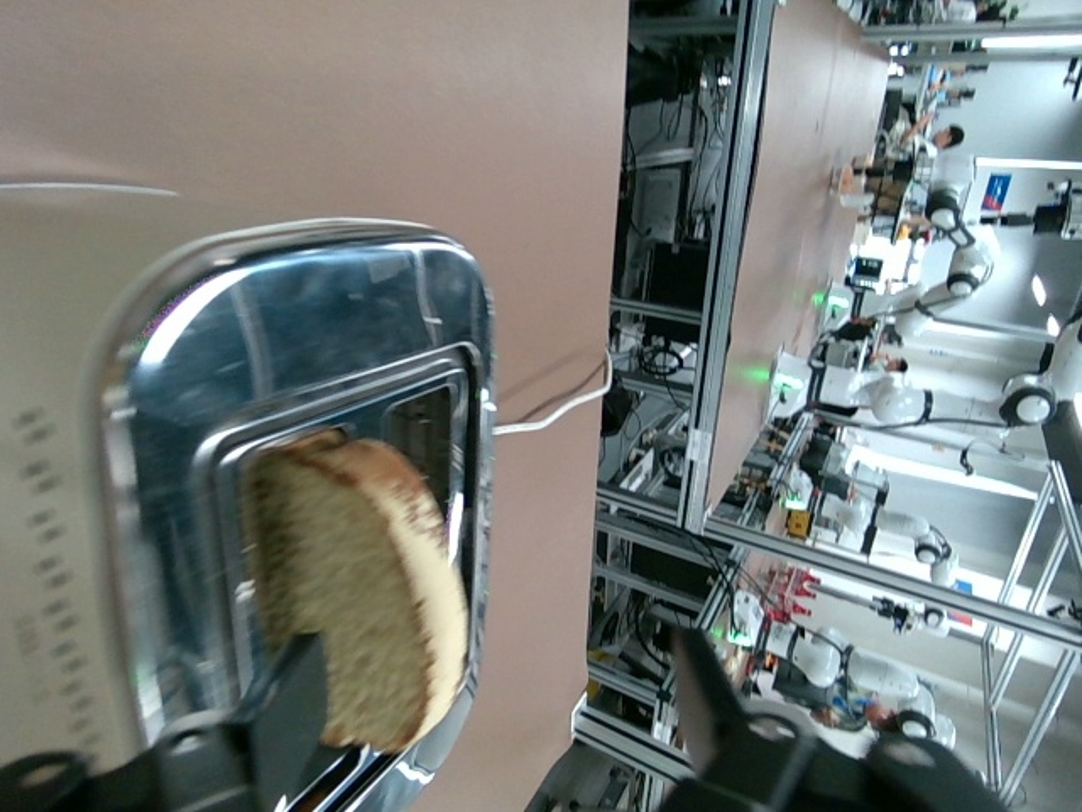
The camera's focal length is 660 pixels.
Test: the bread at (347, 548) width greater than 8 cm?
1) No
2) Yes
1
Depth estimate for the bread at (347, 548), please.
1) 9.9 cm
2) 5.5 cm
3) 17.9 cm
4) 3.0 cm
3
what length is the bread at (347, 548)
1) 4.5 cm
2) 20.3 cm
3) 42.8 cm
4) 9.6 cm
4
